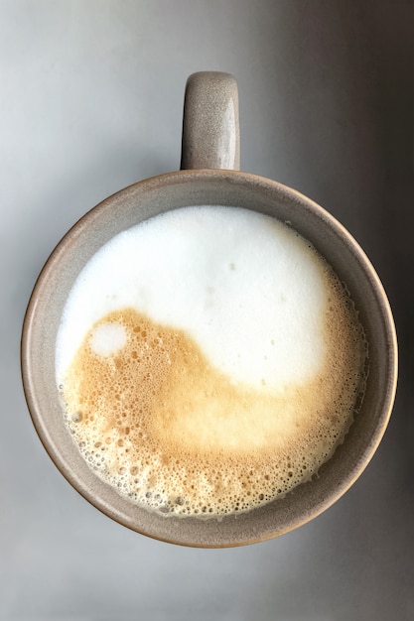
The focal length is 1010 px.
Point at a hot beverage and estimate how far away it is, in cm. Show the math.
Position in the image: (207, 361)
Opposite edges: (115, 486), (300, 236)
Size in pixels = √((300 − 115)² + (486 − 236)²) = 311 px
Physical size ≈ 8.0 cm
Depth = focal length × physical size ÷ size in pixels = 1010 × 8.0 ÷ 311 = 26.0 cm
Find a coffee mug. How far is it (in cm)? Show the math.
Position in the image: (177, 195)
Opposite edges: (201, 72), (216, 545)
Size in pixels = √((216 − 201)² + (545 − 72)²) = 473 px
Physical size ≈ 11.7 cm
Depth = focal length × physical size ÷ size in pixels = 1010 × 11.7 ÷ 473 = 25.0 cm
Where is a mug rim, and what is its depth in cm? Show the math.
Position in the image: (179, 181)
Opposite edges: (24, 329), (396, 338)
Size in pixels = √((396 − 24)² + (338 − 329)²) = 372 px
Physical size ≈ 9.1 cm
Depth = focal length × physical size ÷ size in pixels = 1010 × 9.1 ÷ 372 = 24.7 cm
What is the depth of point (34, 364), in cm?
24.9
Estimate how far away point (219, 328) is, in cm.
25.7
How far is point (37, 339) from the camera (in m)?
0.250
